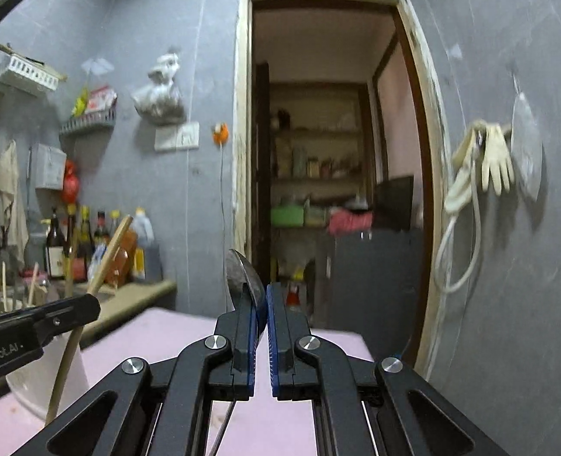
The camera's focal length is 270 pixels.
[INFO] the spot at pixel <387, 271> to the spot at pixel <223, 23> dist (meters): 1.33
[INFO] farther object (the spot at pixel <374, 222> | the spot at pixel <326, 161>): spot at pixel <326, 161>
[INFO] dist the spot at pixel <358, 189> to the spot at pixel <374, 222> (meters): 0.52
[INFO] distance from camera to the spot at pixel <296, 384> (meters): 0.07
[INFO] the spot at pixel <387, 271> or the spot at pixel <293, 116> farther away: spot at pixel <293, 116>
[INFO] greater camera distance (the spot at pixel <223, 23>, the spot at pixel <358, 189>): spot at pixel <358, 189>
